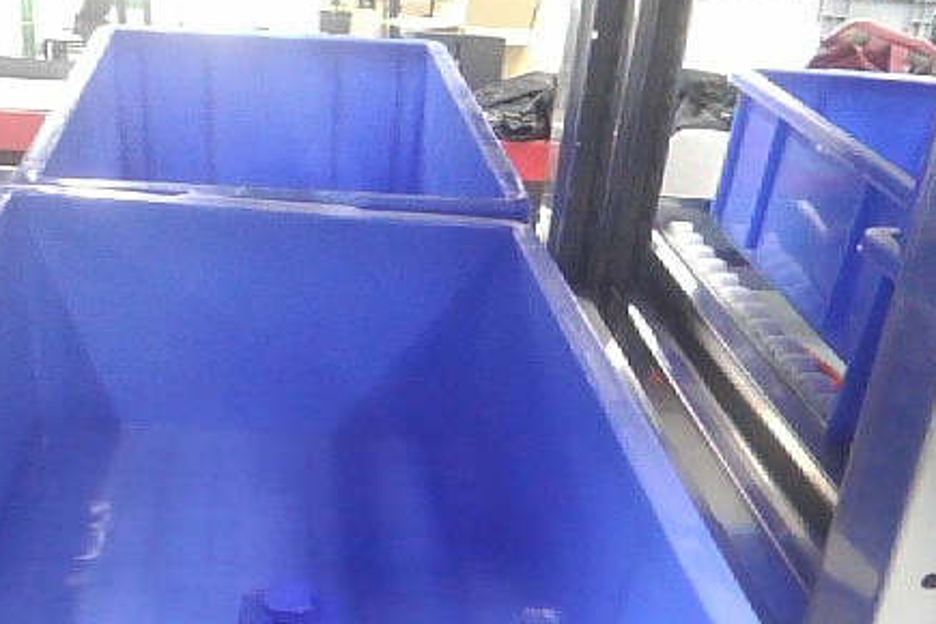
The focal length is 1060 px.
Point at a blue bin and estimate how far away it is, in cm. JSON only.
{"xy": [358, 121], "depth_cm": 111.3}
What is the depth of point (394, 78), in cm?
110.5
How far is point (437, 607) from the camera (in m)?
0.621
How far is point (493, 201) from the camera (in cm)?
74.0
